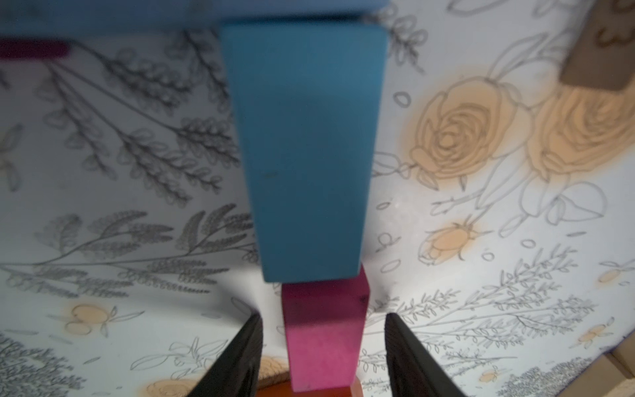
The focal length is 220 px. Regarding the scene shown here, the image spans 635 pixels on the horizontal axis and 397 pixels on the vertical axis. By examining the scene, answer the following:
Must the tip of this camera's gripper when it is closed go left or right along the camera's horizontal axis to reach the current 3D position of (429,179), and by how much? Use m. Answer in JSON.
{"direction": "right", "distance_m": 0.033}

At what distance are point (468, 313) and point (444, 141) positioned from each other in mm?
89

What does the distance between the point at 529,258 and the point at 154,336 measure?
159 mm

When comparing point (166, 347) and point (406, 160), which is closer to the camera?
point (406, 160)

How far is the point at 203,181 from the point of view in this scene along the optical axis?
0.202 feet

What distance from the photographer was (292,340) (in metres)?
0.076

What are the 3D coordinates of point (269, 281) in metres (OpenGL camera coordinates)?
(-0.015, -0.022, -0.063)

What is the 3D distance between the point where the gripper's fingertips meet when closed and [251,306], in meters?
0.030

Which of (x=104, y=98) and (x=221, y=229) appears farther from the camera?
(x=221, y=229)

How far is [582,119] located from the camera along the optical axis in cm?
6.3

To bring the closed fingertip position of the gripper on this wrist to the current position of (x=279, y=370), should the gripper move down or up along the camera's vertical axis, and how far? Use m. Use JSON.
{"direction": "down", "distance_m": 0.035}

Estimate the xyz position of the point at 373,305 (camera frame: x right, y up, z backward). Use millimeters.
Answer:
(23, -44, -97)

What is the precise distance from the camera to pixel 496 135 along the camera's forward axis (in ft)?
0.206

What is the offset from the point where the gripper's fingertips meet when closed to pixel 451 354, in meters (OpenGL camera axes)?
(0.075, -0.034, -0.031)

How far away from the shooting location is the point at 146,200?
63mm

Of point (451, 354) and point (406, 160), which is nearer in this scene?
point (406, 160)

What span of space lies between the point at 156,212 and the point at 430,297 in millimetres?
109

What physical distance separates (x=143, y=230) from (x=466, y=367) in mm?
183

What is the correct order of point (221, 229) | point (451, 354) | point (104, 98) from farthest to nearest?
point (451, 354) → point (221, 229) → point (104, 98)

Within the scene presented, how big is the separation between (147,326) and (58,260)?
3.9 centimetres

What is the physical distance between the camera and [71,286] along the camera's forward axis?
0.076m

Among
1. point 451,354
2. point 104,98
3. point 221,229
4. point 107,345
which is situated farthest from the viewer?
point 451,354

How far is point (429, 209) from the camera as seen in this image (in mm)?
74

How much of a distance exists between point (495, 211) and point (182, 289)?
0.375ft

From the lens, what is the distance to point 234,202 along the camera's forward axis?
6.6 cm

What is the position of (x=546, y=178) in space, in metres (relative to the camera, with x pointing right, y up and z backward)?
(0.073, 0.006, -0.072)

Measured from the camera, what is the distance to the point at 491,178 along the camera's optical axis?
2.75 inches
